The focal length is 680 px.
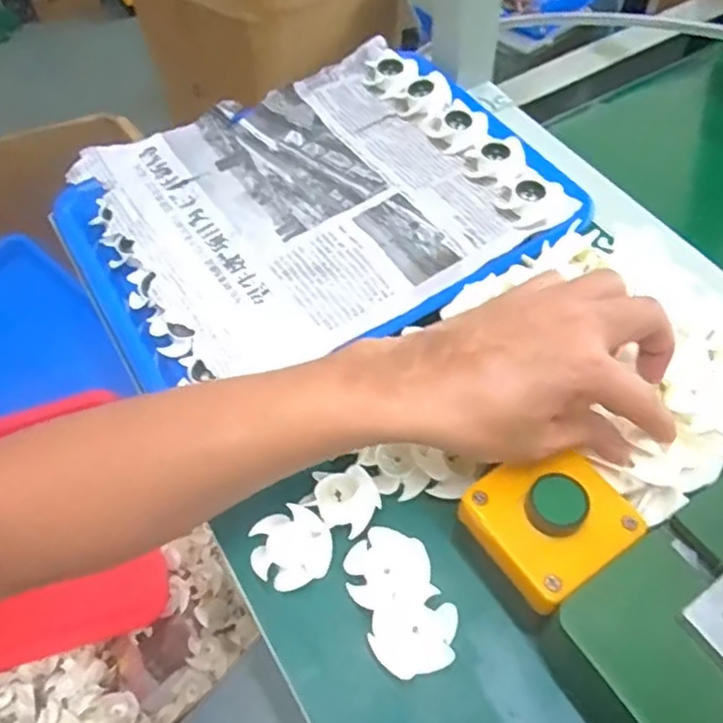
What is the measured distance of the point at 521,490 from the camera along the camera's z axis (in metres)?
0.336

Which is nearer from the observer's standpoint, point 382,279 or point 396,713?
point 396,713

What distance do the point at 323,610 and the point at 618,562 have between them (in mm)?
153

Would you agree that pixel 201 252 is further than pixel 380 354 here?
Yes

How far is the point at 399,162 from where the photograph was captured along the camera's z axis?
0.526 meters

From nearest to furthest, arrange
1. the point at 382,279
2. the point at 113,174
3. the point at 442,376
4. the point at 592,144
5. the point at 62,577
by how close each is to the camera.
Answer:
the point at 442,376 → the point at 62,577 → the point at 382,279 → the point at 113,174 → the point at 592,144

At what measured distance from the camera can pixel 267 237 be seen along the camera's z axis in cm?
48.2

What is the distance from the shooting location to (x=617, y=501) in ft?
1.110

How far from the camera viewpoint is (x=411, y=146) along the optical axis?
53.6 centimetres

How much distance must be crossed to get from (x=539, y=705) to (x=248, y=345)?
0.861ft

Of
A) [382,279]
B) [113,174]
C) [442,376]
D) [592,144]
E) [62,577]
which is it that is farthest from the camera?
[592,144]

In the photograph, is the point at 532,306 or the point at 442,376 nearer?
the point at 442,376

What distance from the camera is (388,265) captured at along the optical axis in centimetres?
46.6

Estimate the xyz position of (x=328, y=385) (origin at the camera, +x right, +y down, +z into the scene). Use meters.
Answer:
(-0.015, 0.010, 0.295)

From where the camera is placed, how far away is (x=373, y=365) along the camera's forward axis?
300 millimetres

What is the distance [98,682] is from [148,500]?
556 mm

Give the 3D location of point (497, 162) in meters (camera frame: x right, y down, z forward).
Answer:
(0.101, -0.148, 0.503)

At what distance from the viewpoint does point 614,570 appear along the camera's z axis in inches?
12.29

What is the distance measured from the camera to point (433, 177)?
51.4cm

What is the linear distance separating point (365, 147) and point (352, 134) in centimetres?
1.9

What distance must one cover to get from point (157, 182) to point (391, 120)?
0.194 metres

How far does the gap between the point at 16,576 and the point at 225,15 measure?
50.52 inches

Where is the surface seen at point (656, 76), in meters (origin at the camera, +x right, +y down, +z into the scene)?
(0.296, -0.286, 0.679)
